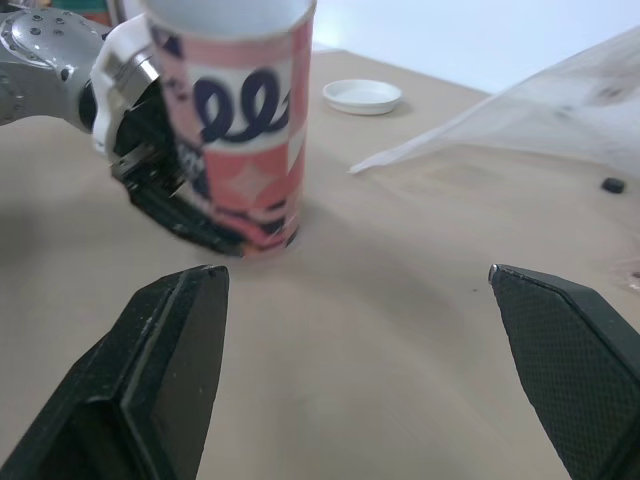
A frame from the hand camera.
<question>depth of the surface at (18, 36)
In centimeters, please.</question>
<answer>~23.6 cm</answer>
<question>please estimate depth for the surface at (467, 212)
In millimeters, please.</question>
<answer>~310 mm</answer>
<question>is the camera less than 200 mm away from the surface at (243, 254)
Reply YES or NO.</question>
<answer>NO</answer>
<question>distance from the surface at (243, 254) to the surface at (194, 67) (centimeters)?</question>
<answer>~11.6 cm</answer>
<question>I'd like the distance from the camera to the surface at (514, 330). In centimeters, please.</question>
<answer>~9.1 cm</answer>
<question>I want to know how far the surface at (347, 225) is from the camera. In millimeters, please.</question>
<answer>~288 mm</answer>
